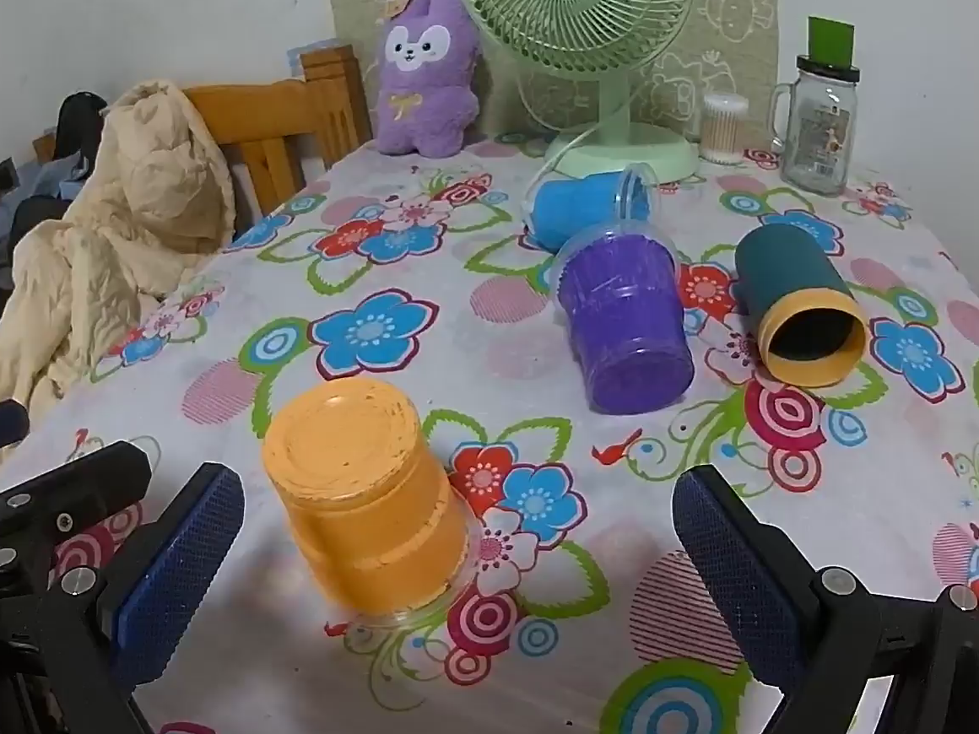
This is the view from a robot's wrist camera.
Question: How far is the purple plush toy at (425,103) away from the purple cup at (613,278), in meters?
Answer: 0.422 m

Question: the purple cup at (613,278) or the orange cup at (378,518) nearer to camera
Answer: the orange cup

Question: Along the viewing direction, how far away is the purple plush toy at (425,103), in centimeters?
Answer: 57.7 cm

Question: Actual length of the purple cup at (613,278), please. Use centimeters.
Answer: 10.0 cm

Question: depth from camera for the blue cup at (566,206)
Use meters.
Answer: 0.355 m

